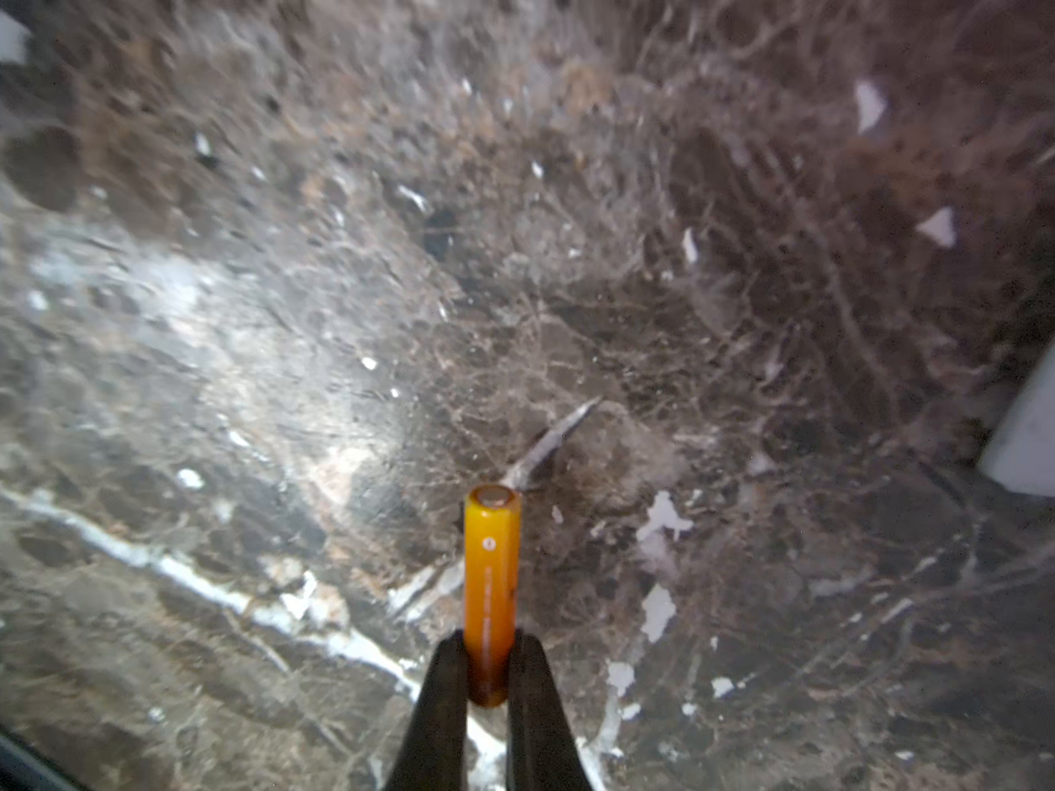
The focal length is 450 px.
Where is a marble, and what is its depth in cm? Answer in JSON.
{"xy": [204, 364], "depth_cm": 10.2}
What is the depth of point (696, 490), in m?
0.106
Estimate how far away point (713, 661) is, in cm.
11.7
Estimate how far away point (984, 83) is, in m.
0.085
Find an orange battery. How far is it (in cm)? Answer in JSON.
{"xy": [494, 503], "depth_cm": 7.8}
